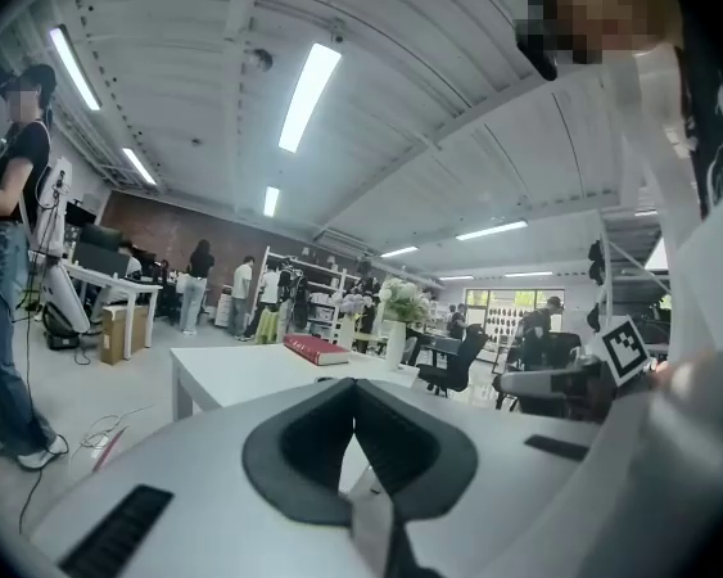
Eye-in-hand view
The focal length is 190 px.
1. Estimate the true distance between point column 502, row 149 and point column 275, row 288.
4.00 m
2. Could you tell me how far apart point column 293, row 168 and point column 383, row 109 really are?
1.76 m
3. Check whether point column 293, row 168 lies at a greater depth than point column 275, row 288.
nope
4. Can you tell how far point column 442, row 384 is from the camera?
1.92 m
